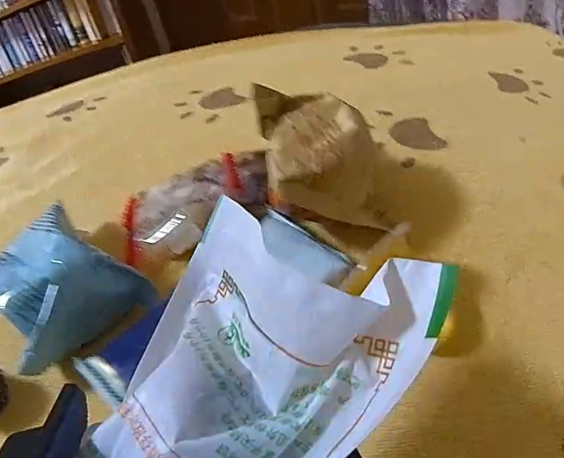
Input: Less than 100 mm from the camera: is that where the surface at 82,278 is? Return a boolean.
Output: false
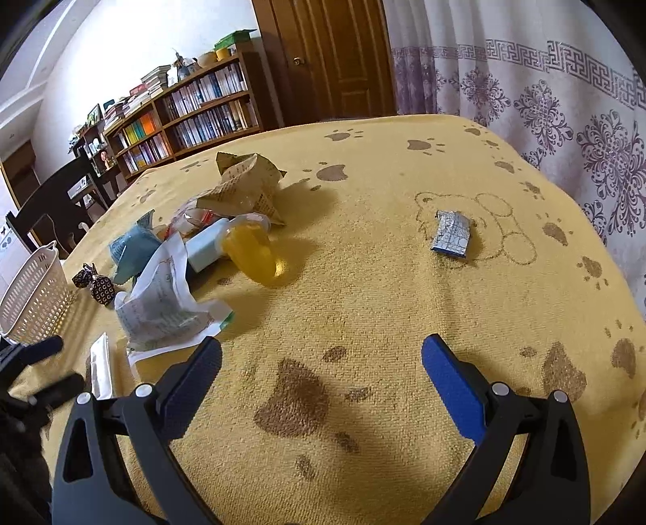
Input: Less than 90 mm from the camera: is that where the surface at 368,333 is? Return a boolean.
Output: false
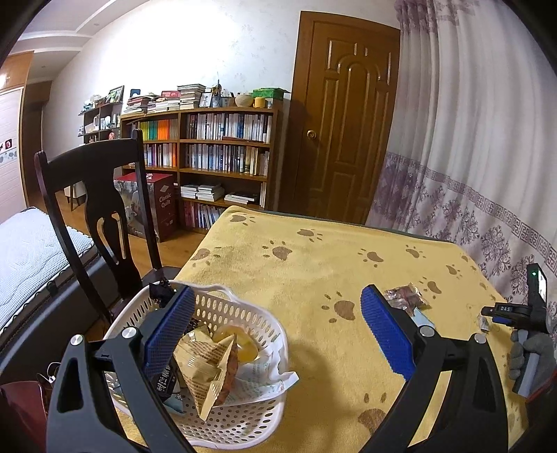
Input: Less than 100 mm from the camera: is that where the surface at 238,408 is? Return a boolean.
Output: false
